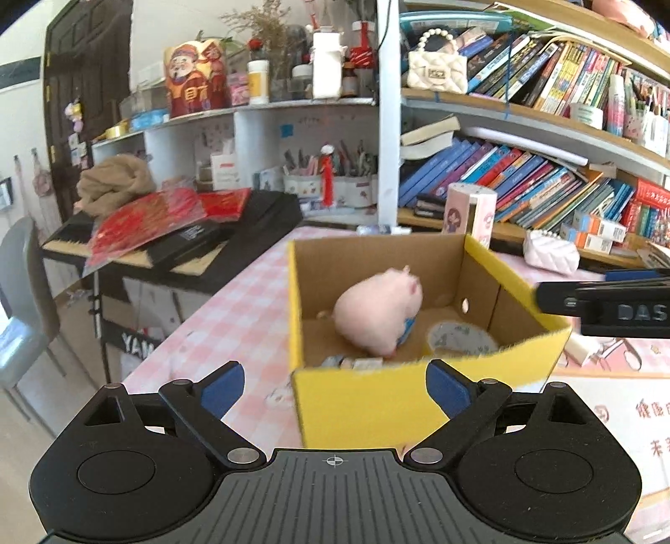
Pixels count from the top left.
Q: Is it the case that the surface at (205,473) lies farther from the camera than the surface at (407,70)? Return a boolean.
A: false
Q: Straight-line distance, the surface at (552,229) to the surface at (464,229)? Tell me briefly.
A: 39 cm or so.
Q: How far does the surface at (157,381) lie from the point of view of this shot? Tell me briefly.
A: Looks like 31 cm.
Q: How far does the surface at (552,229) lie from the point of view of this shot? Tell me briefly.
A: 62 cm from the camera.
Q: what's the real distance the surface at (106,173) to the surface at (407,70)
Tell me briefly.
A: Around 96 cm.
